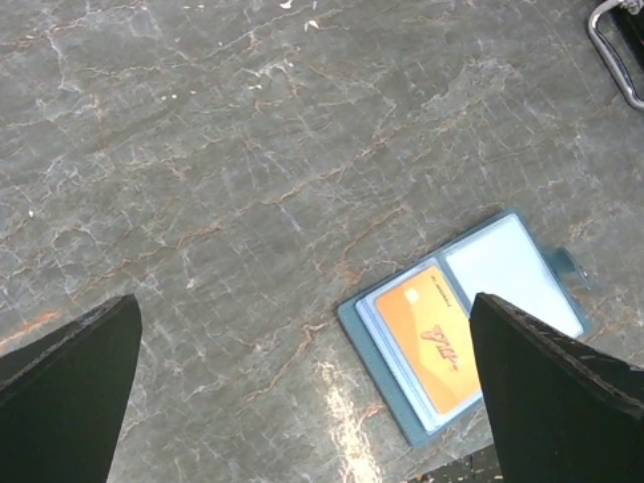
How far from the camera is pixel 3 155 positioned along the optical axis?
35.6 centimetres

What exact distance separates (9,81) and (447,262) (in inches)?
12.44

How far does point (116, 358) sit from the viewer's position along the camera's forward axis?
129 mm

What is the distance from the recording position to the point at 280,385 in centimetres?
36.2

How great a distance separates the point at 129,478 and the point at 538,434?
0.283 m

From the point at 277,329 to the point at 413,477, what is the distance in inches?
5.04

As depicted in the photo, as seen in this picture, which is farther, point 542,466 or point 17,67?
point 17,67

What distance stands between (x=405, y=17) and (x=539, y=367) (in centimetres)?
41.2

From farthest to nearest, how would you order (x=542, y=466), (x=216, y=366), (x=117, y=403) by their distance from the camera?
(x=216, y=366) → (x=117, y=403) → (x=542, y=466)

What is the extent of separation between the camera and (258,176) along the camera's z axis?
0.395 metres

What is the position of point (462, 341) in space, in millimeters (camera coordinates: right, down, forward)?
(94, 67, 389)

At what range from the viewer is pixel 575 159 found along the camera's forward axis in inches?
18.50

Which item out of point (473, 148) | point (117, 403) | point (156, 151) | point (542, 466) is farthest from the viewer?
point (473, 148)

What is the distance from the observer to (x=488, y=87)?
0.467m

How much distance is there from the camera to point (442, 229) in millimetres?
421

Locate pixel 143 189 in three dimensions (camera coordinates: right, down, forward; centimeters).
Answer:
(-11.7, -3.4, 37.2)

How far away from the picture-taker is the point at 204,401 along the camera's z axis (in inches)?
13.70

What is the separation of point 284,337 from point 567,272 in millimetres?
220

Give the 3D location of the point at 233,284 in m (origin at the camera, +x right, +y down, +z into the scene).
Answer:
(-0.057, 0.027, 0.371)

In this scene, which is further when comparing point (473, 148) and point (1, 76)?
point (473, 148)

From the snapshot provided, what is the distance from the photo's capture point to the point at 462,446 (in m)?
0.382

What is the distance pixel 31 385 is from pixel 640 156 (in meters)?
0.517

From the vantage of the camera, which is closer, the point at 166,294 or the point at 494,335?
the point at 494,335
